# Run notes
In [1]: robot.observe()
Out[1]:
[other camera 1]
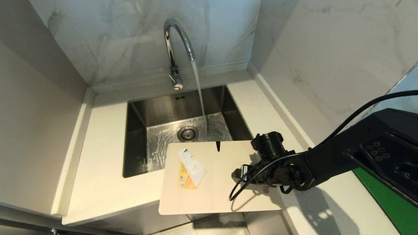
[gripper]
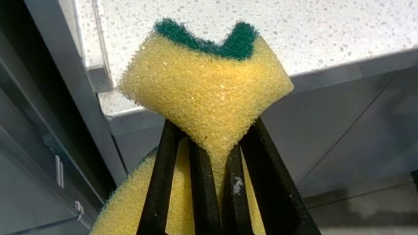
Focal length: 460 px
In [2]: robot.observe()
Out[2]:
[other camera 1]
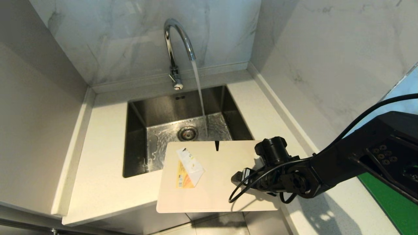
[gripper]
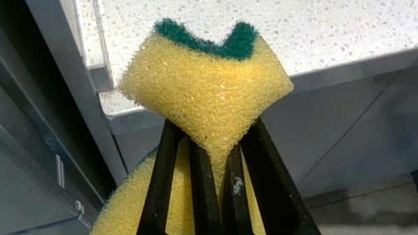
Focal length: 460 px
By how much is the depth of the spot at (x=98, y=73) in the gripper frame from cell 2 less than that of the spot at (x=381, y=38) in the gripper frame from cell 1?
6.2 cm
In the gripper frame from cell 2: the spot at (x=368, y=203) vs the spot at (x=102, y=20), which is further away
the spot at (x=368, y=203)
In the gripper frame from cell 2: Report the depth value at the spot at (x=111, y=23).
38.7 cm
